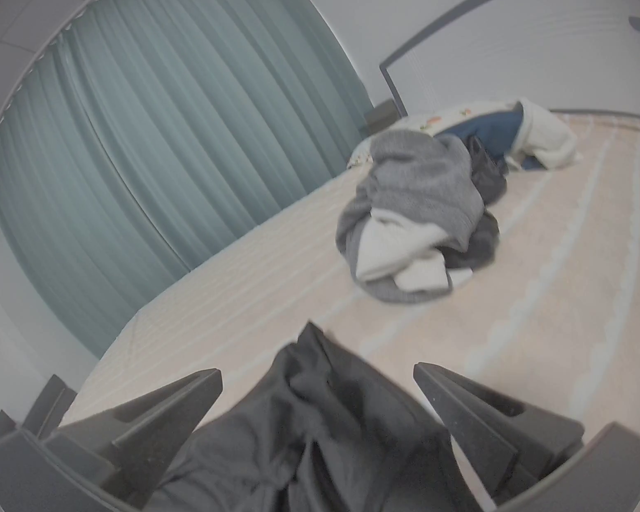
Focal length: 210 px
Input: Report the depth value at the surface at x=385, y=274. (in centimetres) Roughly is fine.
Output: roughly 20 centimetres
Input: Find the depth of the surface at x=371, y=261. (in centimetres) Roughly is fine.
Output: roughly 20 centimetres
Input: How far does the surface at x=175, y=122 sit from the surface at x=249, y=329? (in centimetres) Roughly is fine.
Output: roughly 143 centimetres
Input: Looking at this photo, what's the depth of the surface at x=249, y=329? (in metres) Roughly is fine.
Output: roughly 0.29 metres
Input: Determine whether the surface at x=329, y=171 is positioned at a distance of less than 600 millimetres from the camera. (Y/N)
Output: N
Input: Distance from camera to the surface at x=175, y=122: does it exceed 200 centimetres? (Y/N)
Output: N
